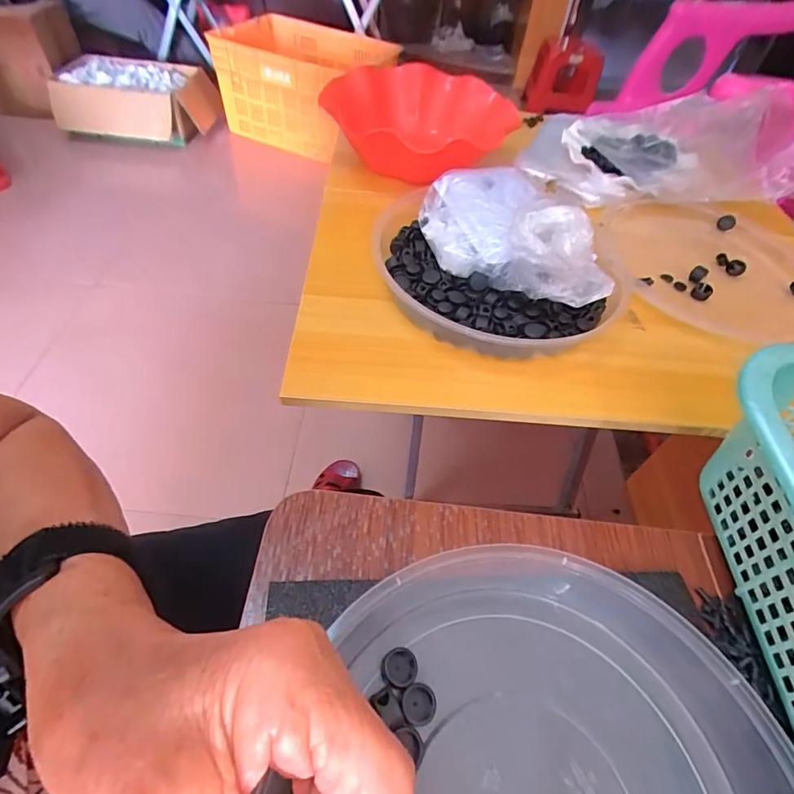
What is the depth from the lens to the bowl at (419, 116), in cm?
58.1
